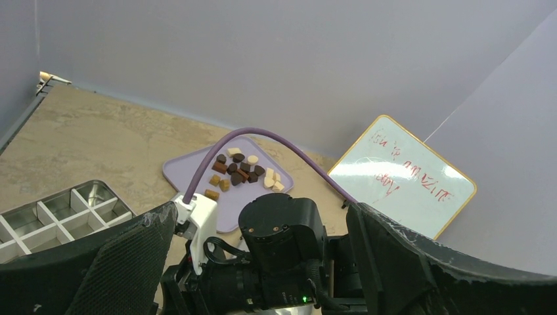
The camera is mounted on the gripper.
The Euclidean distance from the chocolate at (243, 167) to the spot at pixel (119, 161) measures 28.1 centimeters.
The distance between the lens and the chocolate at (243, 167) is 73.5 centimeters.
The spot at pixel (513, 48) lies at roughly 86.4 centimeters from the camera.
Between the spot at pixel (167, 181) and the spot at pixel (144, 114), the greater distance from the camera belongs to the spot at pixel (144, 114).
